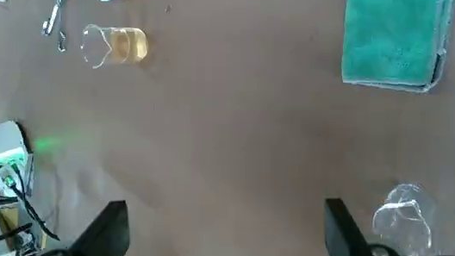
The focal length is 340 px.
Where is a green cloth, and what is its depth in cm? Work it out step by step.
Position in the image: (398, 1)
Opposite edges: (345, 18), (448, 31)
Apparent span = √((448 − 345)² + (31 − 18)²) = 104 px
True span ≈ 11.6 cm
Depth = focal length × true span / apparent span = 340 × 11.6 / 104 = 37.9 cm
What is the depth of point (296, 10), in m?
0.477
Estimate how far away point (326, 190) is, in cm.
48.2
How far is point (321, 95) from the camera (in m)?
0.470
